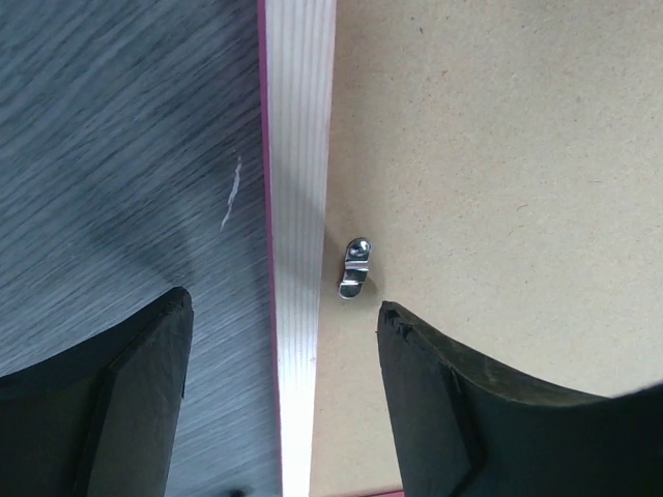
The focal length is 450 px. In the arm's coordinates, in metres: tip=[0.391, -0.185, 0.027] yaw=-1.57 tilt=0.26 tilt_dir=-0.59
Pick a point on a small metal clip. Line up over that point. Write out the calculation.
Small metal clip: at (357, 253)
Spot straight below the gripper: (285, 304)
Error right in the picture ≈ 0.025 m
Error up in the picture ≈ 0.015 m
Picture right, in the arm's axes = (cos(yaw), sin(yaw)) = (cos(-1.57), sin(-1.57)) = (0.001, -1.000)
Picture up, in the arm's axes = (-sin(yaw), cos(yaw)) = (1.000, 0.001)
Move = error right * picture right + error up * picture up = 0.025 * (0.001, -1.000) + 0.015 * (1.000, 0.001) = (0.015, -0.025) m
Target = tip + move = (0.391, -0.185) + (0.015, -0.025) = (0.406, -0.210) m
Length of the move = sqrt(0.015^2 + (-0.025)^2) = 0.029 m
Lined up already (within 0.02 m)? 0.029 >= 0.02, so no
